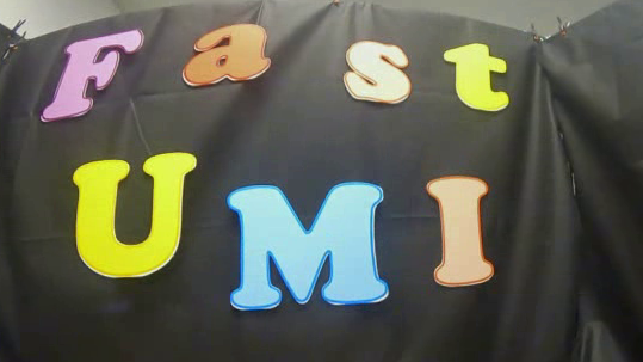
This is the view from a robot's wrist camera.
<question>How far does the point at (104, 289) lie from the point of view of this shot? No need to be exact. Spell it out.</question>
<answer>Eighty-one centimetres</answer>
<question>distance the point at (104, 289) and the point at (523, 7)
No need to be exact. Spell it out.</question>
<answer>One hundred eighty-six centimetres</answer>
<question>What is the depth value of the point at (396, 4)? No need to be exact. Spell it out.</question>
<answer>One hundred twenty-eight centimetres</answer>
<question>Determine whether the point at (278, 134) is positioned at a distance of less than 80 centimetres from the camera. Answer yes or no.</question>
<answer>No</answer>
